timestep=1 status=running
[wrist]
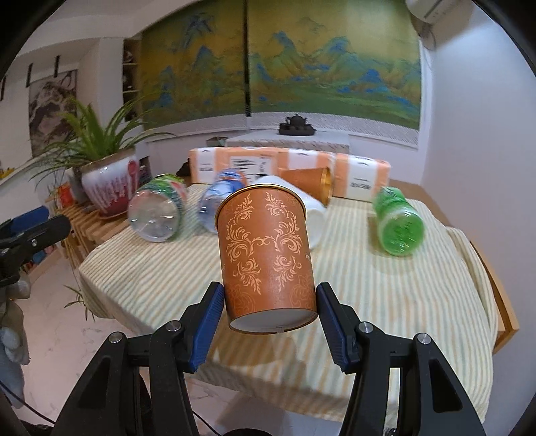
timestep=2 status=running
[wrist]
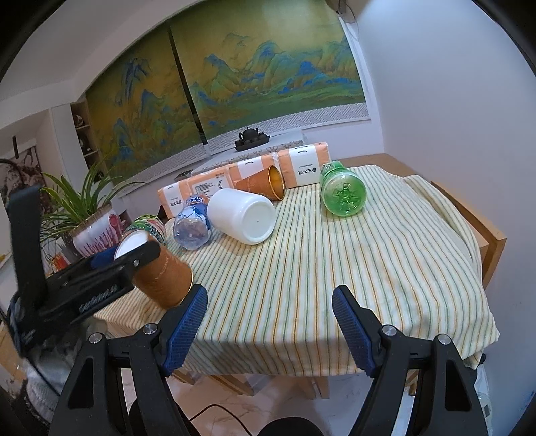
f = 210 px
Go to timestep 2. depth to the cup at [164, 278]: 20.6 cm
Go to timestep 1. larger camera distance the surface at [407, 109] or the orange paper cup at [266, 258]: the surface at [407, 109]
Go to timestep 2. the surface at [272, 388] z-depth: 69.7 cm
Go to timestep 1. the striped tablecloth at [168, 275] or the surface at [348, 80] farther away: the surface at [348, 80]
